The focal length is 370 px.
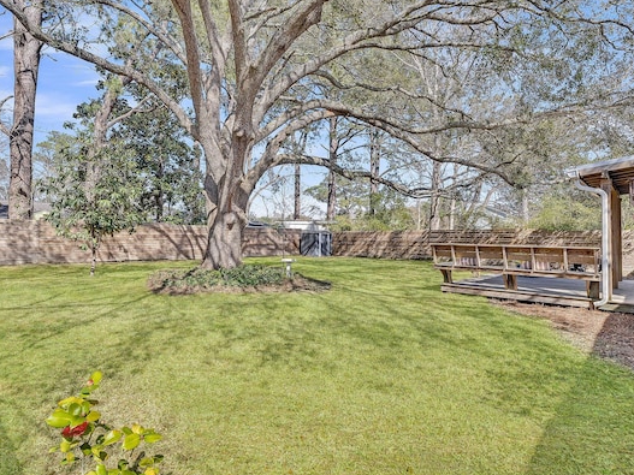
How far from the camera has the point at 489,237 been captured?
15.1 meters

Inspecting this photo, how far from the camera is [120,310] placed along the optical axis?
5.93 metres

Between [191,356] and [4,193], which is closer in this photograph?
[191,356]

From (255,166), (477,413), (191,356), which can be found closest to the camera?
(477,413)

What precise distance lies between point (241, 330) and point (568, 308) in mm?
5816

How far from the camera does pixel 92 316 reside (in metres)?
5.54

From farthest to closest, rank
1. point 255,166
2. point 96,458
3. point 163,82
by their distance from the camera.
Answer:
1. point 163,82
2. point 255,166
3. point 96,458

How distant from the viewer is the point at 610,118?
10802 mm

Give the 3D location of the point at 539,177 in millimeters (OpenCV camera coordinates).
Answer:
(6514, -1769, 11151)

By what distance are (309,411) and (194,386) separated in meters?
1.14

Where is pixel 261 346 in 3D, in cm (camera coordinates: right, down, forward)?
(-68, 132, 452)

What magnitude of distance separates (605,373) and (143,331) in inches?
211

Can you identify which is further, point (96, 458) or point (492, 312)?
point (492, 312)

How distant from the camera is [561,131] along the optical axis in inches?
490

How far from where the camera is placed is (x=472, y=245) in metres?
7.85

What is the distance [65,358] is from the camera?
3884 millimetres

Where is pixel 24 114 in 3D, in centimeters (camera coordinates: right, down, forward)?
(-1033, -433, 1278)

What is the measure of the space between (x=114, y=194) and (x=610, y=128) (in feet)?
46.2

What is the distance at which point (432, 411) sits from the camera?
121 inches

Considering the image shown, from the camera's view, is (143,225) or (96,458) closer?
(96,458)

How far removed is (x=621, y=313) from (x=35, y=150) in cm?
3793

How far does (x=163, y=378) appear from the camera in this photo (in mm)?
3575

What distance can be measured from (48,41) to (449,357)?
9.68m
